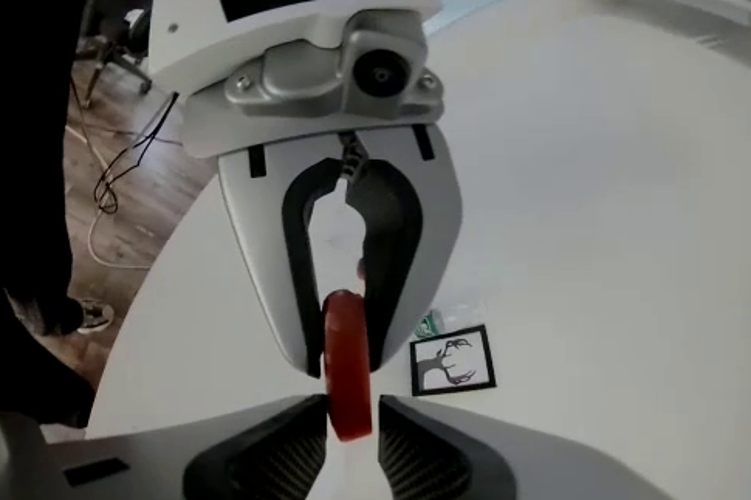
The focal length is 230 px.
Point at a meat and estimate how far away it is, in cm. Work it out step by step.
Position in the image: (346, 356)
Opposite edges: (325, 366), (369, 363)
Apparent size = sqrt((369 - 325)^2 + (366 - 363)^2) = 44 px
Real size ≈ 1.7 cm
Distance = focal length * real size / apparent size = 230 * 1.7 / 44 = 8.9 cm
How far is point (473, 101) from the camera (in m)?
0.973
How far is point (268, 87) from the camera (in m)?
0.076
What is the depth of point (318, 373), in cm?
11.1
